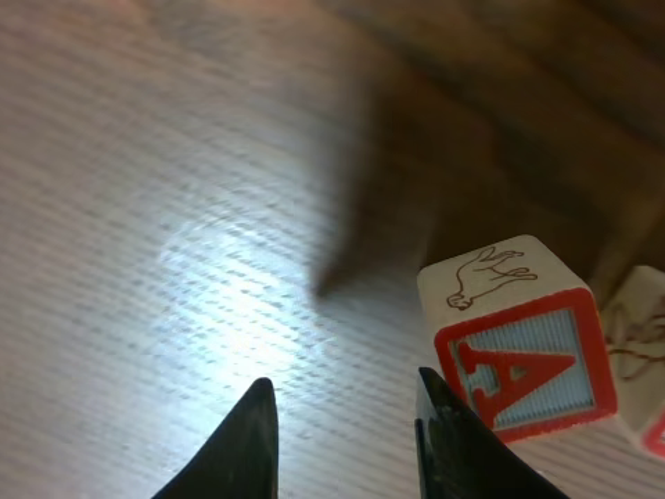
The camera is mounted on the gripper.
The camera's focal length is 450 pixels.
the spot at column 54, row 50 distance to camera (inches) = 4.0
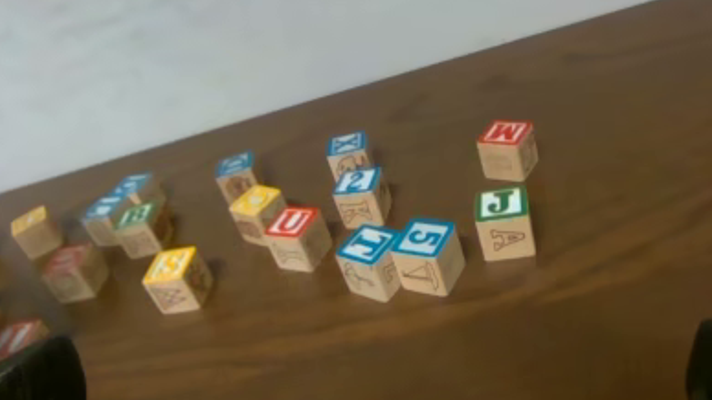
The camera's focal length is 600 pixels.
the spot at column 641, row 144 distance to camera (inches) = 15.7
